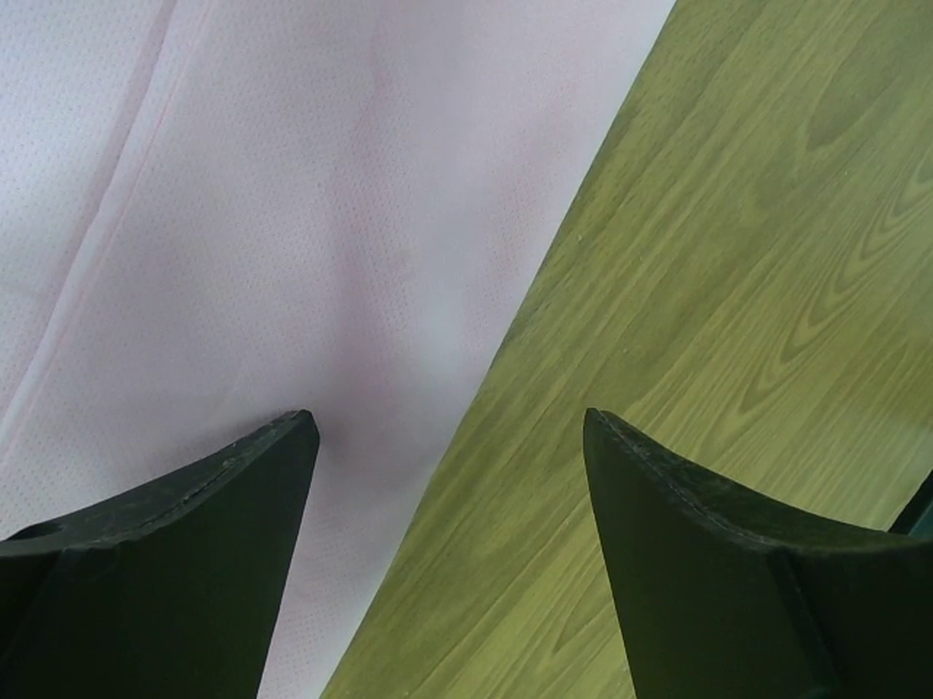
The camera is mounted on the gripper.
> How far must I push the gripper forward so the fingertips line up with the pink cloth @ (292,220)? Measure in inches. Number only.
1.2
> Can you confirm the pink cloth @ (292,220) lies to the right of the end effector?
nope
